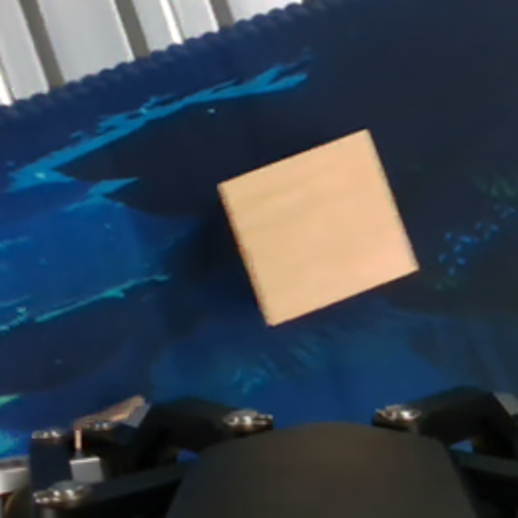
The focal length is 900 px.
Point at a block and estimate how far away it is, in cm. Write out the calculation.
Position in the image: (317, 228)
Edges: (241, 256), (393, 201)
Span in pixels = sqrt((393 - 241)**2 + (256 - 201)**2) = 162 px
Actual span ~ 6.3 cm
Distance from the camera = focal length * actual span / span in pixels = 900 * 6.3 / 162 = 35.0 cm
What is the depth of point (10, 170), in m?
0.402
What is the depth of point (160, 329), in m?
0.403
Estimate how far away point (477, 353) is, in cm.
40.9
